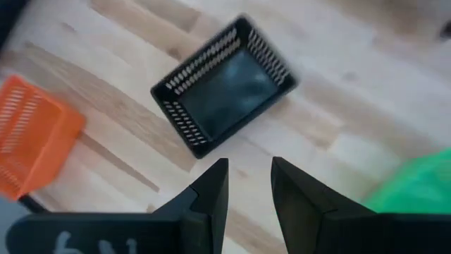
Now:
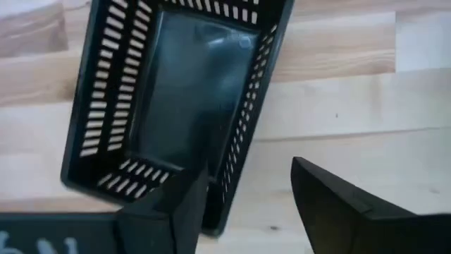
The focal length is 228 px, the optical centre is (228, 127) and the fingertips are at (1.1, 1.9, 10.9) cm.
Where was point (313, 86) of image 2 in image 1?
[284, 129]
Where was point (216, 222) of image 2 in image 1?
[201, 153]
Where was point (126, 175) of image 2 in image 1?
[174, 108]
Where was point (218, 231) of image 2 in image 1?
[200, 156]
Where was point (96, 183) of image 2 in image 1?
[162, 101]
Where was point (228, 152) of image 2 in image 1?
[227, 129]
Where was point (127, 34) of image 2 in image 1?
[221, 51]
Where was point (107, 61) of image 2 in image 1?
[206, 55]
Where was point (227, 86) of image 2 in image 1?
[247, 104]
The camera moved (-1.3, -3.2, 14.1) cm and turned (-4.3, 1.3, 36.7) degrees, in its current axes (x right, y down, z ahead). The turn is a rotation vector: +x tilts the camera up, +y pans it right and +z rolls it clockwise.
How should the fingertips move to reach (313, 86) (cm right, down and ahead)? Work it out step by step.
In image 1: (284, 129)
Lens distortion: small
Corrected for the turn = (284, 129) rotated by (4.3, -1.3, -36.7) degrees = (264, 81)
Parallax in x = 264 - 313 = -49 px
Pixels from centre = 264 - 228 = 36 px
Depth = (focal length * move right - pixels from centre * move ahead) / parallax = (228 * (-1.3) - 36 * 14.1) / (-49) = (-296.4 - 507.6) / (-49) = -804 / (-49) = 16.4 cm
Right of the camera = (x - centre x) * depth / focal length = (313 - 228) * 16.4 / 228 = 6.1 cm
Down from the camera = (y - centre y) * depth / focal length = (86 - 127) * 16.4 / 228 = -2.9 cm
Offset = (right, down, depth) - fingertips = (6.1, -2.9, 16.4) - (1.1, 1.9, 10.9) = (5.0, -4.8, 5.5) cm
Between the fingers? no
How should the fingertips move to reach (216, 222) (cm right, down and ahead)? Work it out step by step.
In image 1: (201, 153)
Lens distortion: small
Corrected for the turn = (201, 153) rotated by (4.3, -1.3, -36.7) degrees = (212, 149)
Parallax in y = 149 - 222 = -73 px
Pixels from centre = 149 - 127 = 22 px
Depth = (focal length * move down - pixels from centre * move ahead) / parallax = (228 * (-3.2) - 22 * 14.1) / (-73) = (-729.6 - 310.2) / (-73) = -1039.8 / (-73) = 14.2 cm
Right of the camera = (x - centre x) * depth / focal length = (216 - 228) * 14.2 / 228 = -0.7 cm
Down from the camera = (y - centre y) * depth / focal length = (222 - 127) * 14.2 / 228 = 5.9 cm
Offset = (right, down, depth) - fingertips = (-0.7, 5.9, 14.2) - (1.1, 1.9, 10.9) = (-1.8, 4.0, 3.3) cm
Between the fingers? no
